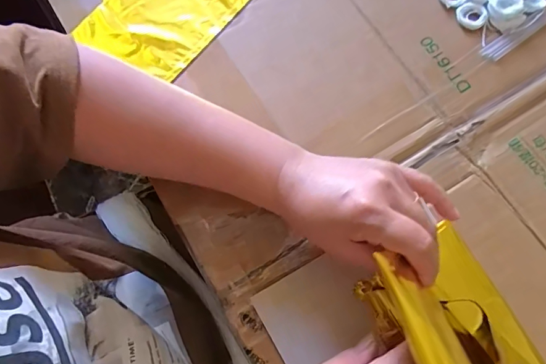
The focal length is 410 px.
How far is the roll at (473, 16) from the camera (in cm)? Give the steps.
Opposite edges: (455, 15), (487, 15)
Real size ≈ 3.0 cm
Apparent size = 487 - 455 = 32 px
Depth = focal length · real size / apparent size = 410 · 3.0 / 32 = 38.4 cm
